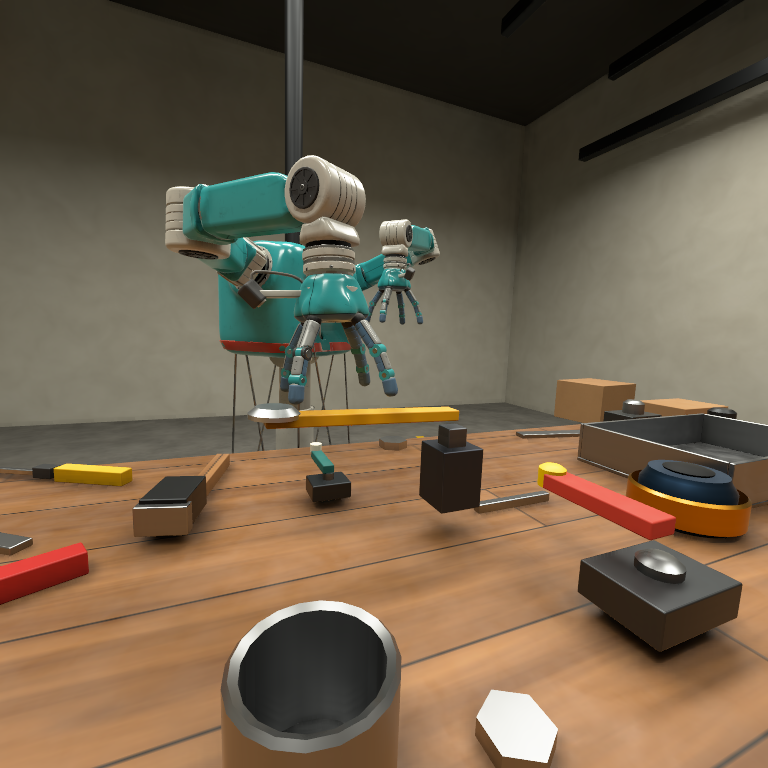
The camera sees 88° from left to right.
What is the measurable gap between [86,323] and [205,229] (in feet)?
16.312

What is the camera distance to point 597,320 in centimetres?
517.3

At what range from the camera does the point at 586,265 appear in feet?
17.417

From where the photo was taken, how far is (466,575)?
43.8 cm

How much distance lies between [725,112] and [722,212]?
37.80 inches

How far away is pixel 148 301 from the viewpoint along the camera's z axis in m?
4.597

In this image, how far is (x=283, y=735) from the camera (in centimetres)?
17.4

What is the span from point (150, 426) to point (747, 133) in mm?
6724

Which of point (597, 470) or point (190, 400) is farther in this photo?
point (190, 400)

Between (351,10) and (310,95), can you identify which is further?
(310,95)

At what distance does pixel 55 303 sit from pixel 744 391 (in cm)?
708.1

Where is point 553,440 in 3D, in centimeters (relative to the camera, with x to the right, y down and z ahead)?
(44.2, 14.7, 102.6)

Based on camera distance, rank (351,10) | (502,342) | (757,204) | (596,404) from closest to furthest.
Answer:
(596,404)
(757,204)
(351,10)
(502,342)

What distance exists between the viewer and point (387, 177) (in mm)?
5516

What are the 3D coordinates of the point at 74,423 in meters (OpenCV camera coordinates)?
(-3.521, 0.449, 4.472)

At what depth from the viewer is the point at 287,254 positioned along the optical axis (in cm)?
97.5

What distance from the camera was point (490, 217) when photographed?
6258 mm

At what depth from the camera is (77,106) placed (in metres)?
4.118

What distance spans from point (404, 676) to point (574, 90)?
277.25 inches

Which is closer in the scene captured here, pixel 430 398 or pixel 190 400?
pixel 190 400

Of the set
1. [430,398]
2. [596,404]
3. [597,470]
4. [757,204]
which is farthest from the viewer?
[430,398]

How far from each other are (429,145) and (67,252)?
4783 millimetres

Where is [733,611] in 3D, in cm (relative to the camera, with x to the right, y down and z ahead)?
(31.3, 20.4, 35.2)
